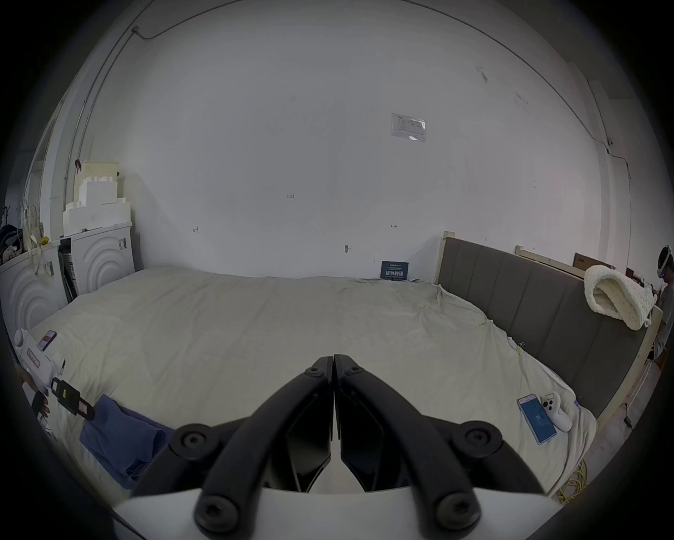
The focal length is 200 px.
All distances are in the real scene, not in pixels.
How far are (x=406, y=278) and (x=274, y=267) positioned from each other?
2.733 ft

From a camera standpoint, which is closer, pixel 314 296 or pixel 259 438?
pixel 259 438

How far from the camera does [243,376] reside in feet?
1.31

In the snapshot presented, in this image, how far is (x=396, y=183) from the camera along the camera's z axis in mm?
1076

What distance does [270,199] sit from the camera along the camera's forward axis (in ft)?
3.50

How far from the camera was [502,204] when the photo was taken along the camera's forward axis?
1.13 metres

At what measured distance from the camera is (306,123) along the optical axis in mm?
951

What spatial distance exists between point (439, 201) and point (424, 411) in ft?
3.84

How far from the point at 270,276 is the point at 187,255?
0.63m

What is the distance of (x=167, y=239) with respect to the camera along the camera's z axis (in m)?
1.08

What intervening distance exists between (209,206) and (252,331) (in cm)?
92.8

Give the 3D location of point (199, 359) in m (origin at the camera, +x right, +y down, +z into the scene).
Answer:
(-0.365, 0.235, 0.412)

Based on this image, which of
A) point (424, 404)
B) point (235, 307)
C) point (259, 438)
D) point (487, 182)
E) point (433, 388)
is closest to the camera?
point (259, 438)

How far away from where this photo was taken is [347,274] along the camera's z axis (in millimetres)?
1212

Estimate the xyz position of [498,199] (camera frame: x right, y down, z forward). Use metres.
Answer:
(1.209, -0.531, 1.116)

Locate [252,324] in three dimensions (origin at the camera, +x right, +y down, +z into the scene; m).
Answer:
(-0.284, 0.181, 0.615)

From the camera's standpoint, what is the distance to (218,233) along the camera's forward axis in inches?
43.14

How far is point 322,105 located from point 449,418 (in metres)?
1.47

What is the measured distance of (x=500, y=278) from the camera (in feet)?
2.03

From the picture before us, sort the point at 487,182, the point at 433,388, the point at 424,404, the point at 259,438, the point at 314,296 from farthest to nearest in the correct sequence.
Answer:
1. the point at 487,182
2. the point at 314,296
3. the point at 433,388
4. the point at 424,404
5. the point at 259,438

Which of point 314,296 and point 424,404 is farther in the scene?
point 314,296

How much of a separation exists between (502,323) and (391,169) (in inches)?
38.52

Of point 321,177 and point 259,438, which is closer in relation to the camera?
point 259,438
